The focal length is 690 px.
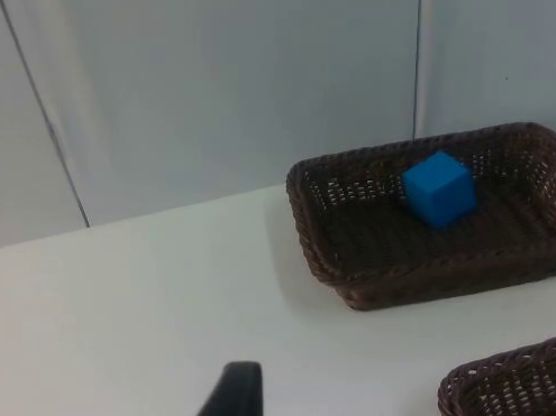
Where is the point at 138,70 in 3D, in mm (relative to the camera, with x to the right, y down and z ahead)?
(-138, -137, 688)

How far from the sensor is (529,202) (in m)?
0.730

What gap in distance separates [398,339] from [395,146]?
0.217m

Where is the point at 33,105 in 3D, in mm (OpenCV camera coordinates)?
(-241, -100, 684)

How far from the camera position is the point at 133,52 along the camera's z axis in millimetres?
675

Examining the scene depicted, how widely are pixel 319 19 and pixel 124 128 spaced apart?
0.757 feet

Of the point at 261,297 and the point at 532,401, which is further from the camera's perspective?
the point at 261,297

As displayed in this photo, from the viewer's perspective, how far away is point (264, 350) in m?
0.634

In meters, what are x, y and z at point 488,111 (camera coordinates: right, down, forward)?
(0.251, -0.115, 0.828)

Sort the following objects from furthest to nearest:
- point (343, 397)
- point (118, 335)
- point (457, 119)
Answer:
point (457, 119)
point (118, 335)
point (343, 397)

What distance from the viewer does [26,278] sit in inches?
28.99

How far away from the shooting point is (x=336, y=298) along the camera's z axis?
26.51 inches

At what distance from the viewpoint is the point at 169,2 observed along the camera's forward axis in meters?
0.654

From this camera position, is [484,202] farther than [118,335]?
Yes

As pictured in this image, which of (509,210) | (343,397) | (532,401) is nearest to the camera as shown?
(532,401)

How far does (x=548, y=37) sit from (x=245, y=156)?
36.6 centimetres

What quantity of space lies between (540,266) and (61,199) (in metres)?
0.499

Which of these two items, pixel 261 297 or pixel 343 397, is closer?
pixel 343 397

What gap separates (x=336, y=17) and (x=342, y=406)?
1.255ft

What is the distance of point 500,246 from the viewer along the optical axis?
685 millimetres

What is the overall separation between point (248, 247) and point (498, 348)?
275 mm

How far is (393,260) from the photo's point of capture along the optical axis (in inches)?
26.83

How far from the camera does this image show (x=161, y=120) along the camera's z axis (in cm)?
72.9
